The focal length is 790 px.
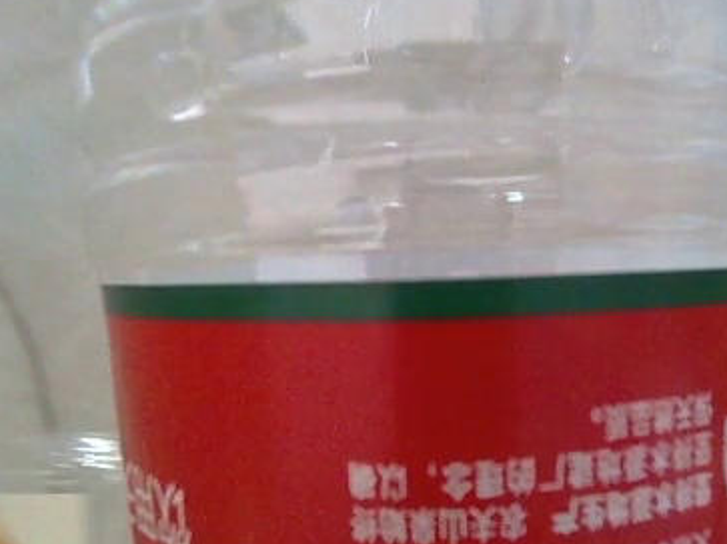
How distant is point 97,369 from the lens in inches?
9.82

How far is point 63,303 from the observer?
0.260m

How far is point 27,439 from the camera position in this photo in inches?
9.48

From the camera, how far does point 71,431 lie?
248 mm

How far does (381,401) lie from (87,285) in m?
0.228

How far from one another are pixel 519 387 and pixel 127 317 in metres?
0.031

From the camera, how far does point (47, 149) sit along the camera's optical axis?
0.279 m

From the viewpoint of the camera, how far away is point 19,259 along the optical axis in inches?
10.69

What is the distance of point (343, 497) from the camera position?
1.92 inches

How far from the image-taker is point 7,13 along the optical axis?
0.301 meters

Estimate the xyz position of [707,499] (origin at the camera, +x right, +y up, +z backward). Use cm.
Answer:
(2.4, -1.6, -5.1)

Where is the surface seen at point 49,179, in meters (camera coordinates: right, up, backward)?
(-0.103, 0.030, -0.275)

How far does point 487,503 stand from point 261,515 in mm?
15

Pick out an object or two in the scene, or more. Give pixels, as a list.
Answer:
- clear red-labelled bottle (447,461)

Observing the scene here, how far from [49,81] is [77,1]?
29mm
